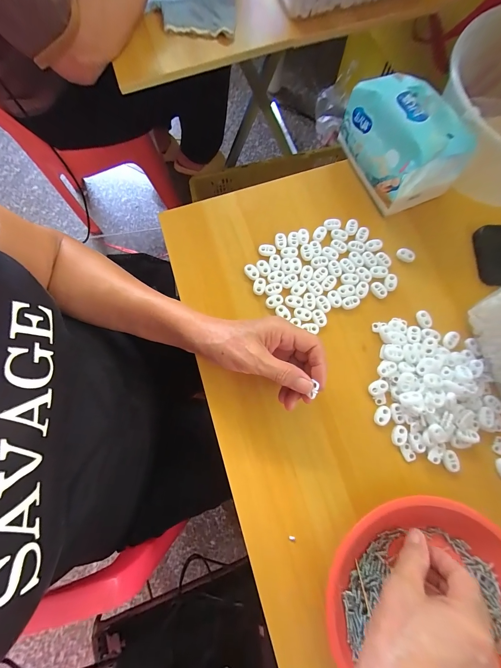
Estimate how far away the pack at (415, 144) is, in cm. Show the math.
Opposite edges: (366, 79), (439, 196)
True size ≈ 17.0 cm
Size in the image = √((439 − 366)² + (196 − 79)²) = 138 px
Focal length ≈ 270 px
Depth = focal length × true size ÷ size in the image = 270 × 17.0 ÷ 138 = 33.3 cm
